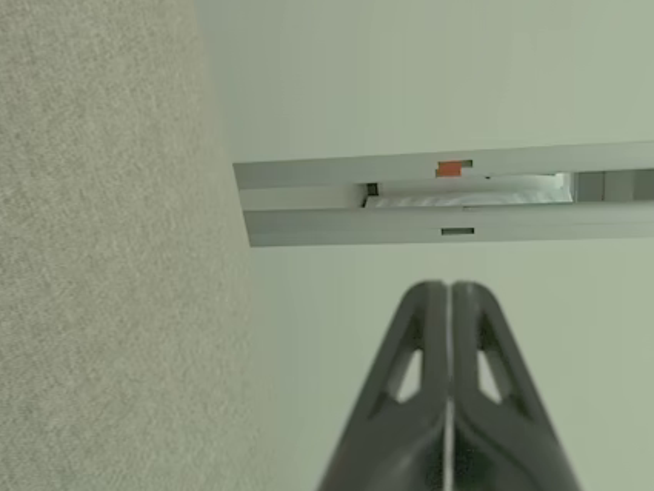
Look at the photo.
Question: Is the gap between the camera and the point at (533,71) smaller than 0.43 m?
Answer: No

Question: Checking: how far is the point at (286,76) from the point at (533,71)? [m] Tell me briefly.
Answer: About 0.235 m, straight-line.

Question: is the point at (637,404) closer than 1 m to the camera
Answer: Yes

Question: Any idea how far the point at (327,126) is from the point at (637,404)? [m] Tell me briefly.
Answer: approx 0.490 m

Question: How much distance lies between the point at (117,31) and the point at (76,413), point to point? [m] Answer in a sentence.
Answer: It comes to 0.148 m.

